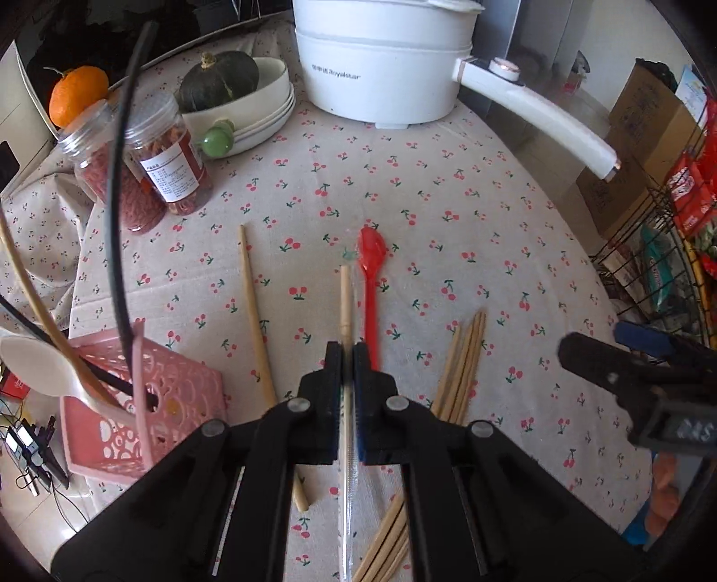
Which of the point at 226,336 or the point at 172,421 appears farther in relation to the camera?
the point at 226,336

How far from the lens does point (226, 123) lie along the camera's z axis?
0.219 metres

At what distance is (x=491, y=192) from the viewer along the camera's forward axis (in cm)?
26.0

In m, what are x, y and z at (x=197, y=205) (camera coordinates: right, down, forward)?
(-0.152, -0.077, 0.245)

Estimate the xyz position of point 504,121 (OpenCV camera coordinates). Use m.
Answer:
(0.365, -0.370, 0.480)

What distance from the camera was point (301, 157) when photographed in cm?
27.7

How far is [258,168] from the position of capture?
27.1cm

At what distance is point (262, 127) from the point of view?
254mm

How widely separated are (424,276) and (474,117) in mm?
290

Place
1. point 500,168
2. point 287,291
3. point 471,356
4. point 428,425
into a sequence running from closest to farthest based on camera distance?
point 428,425 < point 471,356 < point 287,291 < point 500,168

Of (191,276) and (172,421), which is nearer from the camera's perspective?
(172,421)

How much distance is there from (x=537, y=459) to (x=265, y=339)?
0.241 metres

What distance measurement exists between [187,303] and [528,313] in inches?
11.57

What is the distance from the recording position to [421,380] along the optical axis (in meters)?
0.182

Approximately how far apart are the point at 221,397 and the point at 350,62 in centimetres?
32.6

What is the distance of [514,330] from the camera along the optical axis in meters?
0.195

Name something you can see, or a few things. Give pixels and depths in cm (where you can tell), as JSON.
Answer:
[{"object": "wrapped chopstick", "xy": [344, 305]}, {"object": "white spoon", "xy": [41, 367]}, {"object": "cherry-print tablecloth", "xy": [493, 269], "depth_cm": 22.0}]

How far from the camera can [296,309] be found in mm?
207
